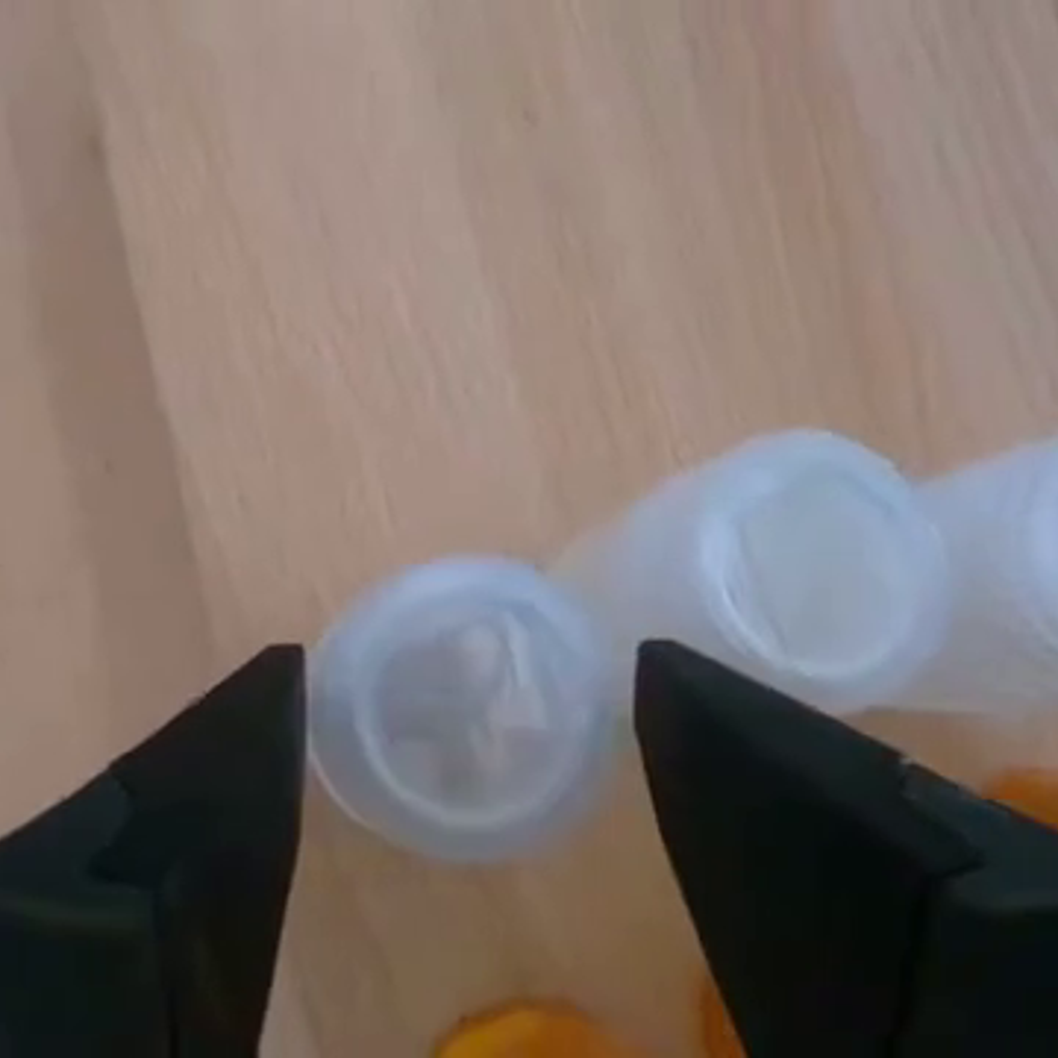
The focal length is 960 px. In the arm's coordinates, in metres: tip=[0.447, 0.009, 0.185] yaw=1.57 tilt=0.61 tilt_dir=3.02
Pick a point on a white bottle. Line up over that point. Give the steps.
White bottle: pixel (468, 706)
Where the gripper would land: (460, 701)
Offset right in the picture ≈ 0.001 m
Offset up in the picture ≈ -0.001 m
Picture right, in the arm's axes = (cos(yaw), sin(yaw)) = (cos(1.57), sin(1.57)) = (0.001, 1.000)
Picture up, in the arm's axes = (-sin(yaw), cos(yaw)) = (-1.000, 0.001)
Move = offset right · picture right + offset up · picture up = 0.001 · (0.001, 1.000) + (-0.001) · (-1.000, 0.001) = (0.001, 0.001) m
Goal = tip + move = (0.447, 0.009) + (0.001, 0.001) = (0.448, 0.010) m
Length of the move = √(0.001² + 0.001²) = 0.001 m
Already lined up (within 0.02 m)? 0.001 < 0.02, so yes
